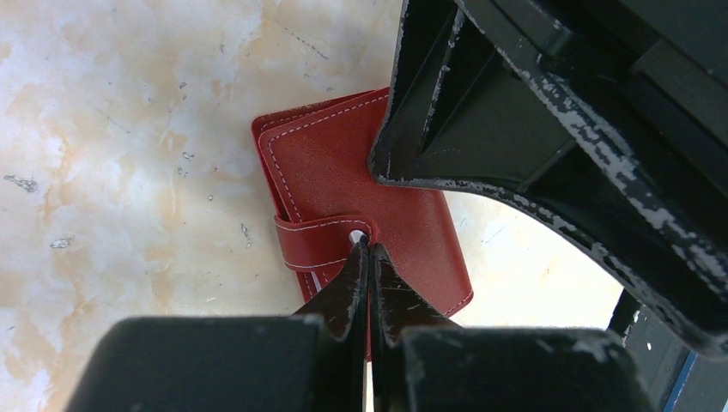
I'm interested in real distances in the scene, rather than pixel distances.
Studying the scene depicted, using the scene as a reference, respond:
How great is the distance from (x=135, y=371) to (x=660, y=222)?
64mm

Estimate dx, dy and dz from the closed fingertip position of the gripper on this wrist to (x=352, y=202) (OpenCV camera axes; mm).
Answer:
(-7, -20, 2)

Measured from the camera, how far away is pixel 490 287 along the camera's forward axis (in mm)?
207

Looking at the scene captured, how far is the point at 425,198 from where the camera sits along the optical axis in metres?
0.164

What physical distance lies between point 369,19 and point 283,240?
0.349 ft

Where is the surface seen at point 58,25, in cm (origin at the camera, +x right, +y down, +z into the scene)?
(-11.4, -6.6, 13.4)

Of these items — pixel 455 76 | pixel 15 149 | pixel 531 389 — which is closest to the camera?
pixel 531 389

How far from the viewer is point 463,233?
197 mm

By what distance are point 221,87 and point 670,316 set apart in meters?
0.159

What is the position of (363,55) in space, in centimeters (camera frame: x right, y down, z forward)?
(-0.3, -6.9, 16.9)

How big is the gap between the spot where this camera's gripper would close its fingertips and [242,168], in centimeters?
6.6

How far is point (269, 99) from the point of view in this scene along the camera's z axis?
159 mm

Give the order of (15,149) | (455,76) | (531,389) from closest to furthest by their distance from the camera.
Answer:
(531,389) < (455,76) < (15,149)

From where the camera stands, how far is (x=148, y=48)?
0.143 metres

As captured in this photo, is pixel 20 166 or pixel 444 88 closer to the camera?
pixel 444 88

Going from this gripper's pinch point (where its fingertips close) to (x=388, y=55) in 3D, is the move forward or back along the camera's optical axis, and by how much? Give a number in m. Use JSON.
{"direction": "forward", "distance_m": 0.023}

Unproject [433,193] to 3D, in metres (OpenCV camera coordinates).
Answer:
(0.029, -0.006, 0.167)

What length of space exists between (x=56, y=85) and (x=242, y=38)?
0.070m

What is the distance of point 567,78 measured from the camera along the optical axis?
0.208 feet

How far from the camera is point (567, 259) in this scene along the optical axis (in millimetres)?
221

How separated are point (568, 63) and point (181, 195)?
0.146 metres

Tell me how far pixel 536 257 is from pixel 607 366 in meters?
0.199

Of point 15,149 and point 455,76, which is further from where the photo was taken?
point 15,149

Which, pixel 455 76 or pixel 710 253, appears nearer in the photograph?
pixel 710 253

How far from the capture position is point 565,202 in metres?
0.070

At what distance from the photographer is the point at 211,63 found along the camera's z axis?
151 millimetres

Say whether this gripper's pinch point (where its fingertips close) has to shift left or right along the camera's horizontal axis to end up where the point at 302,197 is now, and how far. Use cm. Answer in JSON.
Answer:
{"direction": "left", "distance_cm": 2.6}
